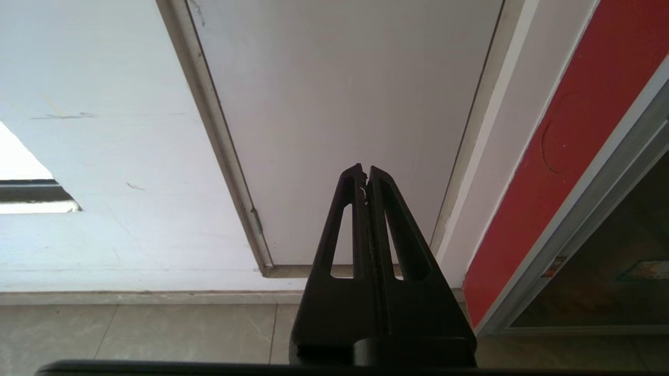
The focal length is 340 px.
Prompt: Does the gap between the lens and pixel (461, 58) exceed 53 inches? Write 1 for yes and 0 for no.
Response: 0

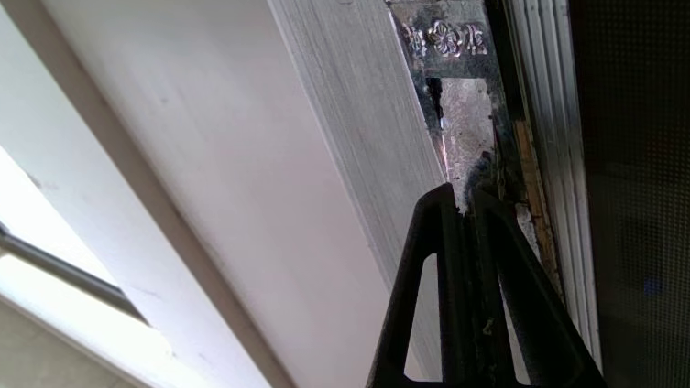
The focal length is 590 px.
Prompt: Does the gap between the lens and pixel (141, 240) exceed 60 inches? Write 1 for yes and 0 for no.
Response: 0

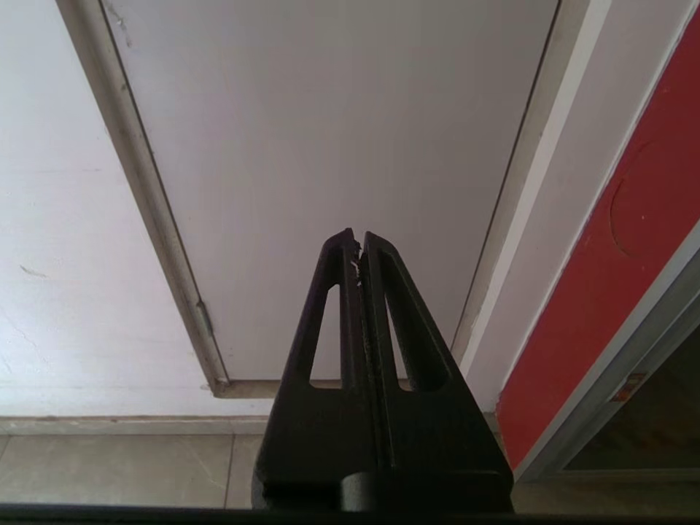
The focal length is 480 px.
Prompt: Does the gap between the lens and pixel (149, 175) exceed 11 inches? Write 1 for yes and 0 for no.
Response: 1

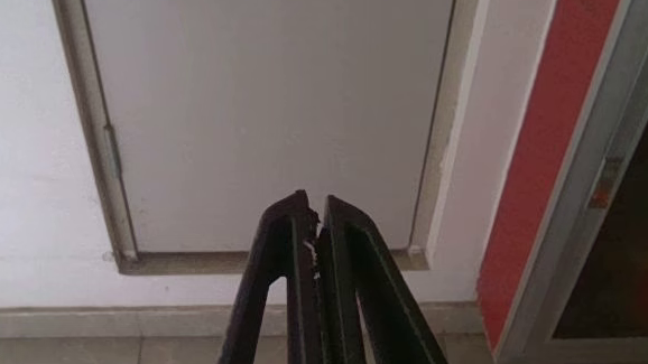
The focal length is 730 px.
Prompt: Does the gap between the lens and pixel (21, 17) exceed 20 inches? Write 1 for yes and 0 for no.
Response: 1

